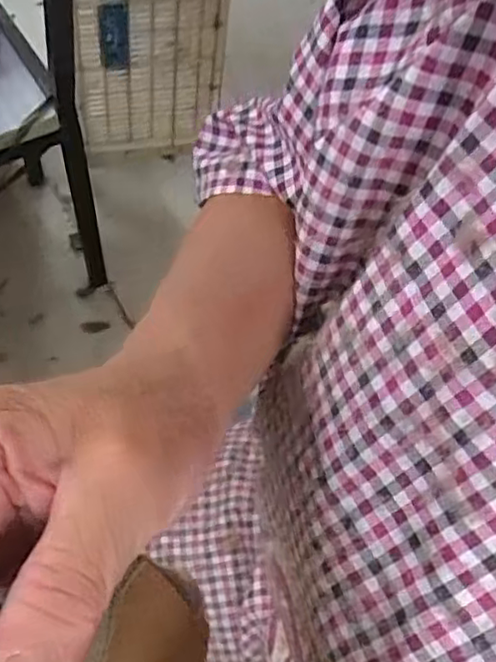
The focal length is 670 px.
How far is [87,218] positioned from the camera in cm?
110.9

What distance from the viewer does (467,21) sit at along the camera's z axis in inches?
8.99

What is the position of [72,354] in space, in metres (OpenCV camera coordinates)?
(-0.313, 0.043, 1.158)

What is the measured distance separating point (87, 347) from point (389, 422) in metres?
0.996

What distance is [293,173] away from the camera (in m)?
0.318

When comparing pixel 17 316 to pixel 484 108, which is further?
pixel 17 316

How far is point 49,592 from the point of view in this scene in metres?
0.146

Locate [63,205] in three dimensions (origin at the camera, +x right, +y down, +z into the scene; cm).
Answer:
(-37.2, -25.0, 131.9)

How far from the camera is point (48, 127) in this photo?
925 mm

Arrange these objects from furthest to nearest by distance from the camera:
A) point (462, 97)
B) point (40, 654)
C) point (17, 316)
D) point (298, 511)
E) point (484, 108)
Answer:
point (17, 316), point (298, 511), point (462, 97), point (484, 108), point (40, 654)

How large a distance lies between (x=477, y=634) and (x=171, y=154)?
1.326 metres

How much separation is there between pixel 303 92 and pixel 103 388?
17.8 centimetres

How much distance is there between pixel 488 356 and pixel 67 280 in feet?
3.794

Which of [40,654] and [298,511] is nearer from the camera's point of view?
[40,654]

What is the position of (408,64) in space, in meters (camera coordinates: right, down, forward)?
(0.054, -0.091, 0.245)

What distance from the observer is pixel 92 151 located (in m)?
1.404

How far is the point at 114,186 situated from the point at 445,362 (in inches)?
51.95

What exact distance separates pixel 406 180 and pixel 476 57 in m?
0.049

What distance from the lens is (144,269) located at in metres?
1.288

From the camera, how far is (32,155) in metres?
0.966

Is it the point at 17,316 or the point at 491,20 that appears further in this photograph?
the point at 17,316

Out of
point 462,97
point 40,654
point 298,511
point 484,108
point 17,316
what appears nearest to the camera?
point 40,654

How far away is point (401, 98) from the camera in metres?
0.246
